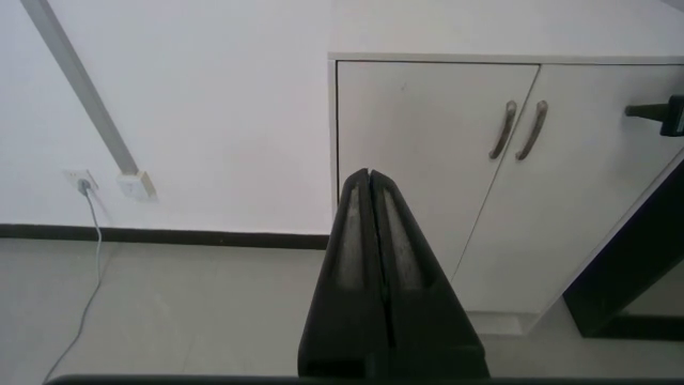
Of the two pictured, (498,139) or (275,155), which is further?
(275,155)

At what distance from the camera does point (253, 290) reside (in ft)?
3.470

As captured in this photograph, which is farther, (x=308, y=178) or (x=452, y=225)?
(x=308, y=178)

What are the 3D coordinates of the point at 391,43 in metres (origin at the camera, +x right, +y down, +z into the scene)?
(0.062, -0.188, 0.427)

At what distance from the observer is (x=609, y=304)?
0.835m

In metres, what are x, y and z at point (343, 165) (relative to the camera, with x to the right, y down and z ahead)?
(0.005, -0.049, 0.536)

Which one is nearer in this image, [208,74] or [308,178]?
[208,74]

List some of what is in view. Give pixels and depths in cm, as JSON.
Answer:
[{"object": "cabinet", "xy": [429, 139], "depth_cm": 50.3}]

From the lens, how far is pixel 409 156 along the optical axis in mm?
526

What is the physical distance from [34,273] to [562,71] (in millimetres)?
1466

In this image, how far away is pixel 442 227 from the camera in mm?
645

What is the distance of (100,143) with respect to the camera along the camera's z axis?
889mm

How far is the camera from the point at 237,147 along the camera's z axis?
0.879 meters

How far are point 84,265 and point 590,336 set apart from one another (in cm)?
150.8

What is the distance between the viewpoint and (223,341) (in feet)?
3.130

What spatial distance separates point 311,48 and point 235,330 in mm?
760

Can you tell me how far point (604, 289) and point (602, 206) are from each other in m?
0.397

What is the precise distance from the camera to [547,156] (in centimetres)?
52.0
